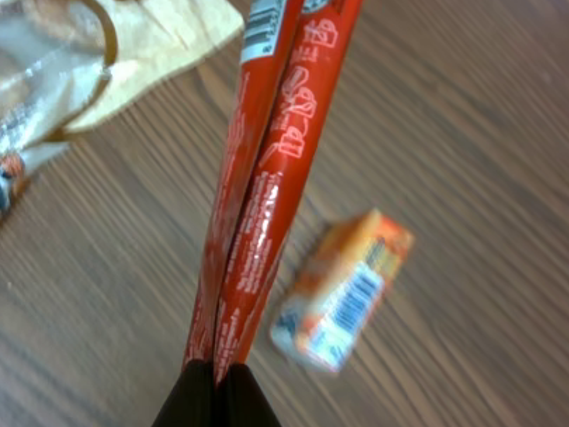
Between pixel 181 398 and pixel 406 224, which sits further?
pixel 406 224

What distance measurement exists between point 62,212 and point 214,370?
184mm

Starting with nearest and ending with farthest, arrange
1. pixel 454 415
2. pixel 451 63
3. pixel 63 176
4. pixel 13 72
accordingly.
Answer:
pixel 13 72, pixel 63 176, pixel 454 415, pixel 451 63

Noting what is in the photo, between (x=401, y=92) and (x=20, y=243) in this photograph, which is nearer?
(x=20, y=243)

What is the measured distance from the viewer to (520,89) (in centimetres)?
30.1

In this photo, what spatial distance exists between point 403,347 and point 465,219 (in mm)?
83

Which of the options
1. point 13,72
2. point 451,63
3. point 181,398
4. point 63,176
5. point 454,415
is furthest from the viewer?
point 451,63

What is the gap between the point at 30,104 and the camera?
0.709ft

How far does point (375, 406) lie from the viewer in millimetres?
255

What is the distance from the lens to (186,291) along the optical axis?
0.789 ft

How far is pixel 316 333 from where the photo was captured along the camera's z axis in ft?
0.646

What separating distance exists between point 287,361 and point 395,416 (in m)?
0.067

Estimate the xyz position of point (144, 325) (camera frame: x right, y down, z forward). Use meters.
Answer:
(-0.075, 0.059, 0.234)

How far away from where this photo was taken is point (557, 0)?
1.039 ft

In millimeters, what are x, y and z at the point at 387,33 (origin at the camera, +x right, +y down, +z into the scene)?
(61, -110, 288)

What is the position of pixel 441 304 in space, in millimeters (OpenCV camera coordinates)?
(88, 51, 271)

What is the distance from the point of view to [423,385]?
26.2 centimetres

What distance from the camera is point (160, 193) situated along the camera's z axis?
9.65 inches

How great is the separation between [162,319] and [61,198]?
8.5 centimetres

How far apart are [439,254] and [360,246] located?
0.284 feet

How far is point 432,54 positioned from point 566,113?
0.092 metres

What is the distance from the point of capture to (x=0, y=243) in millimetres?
223
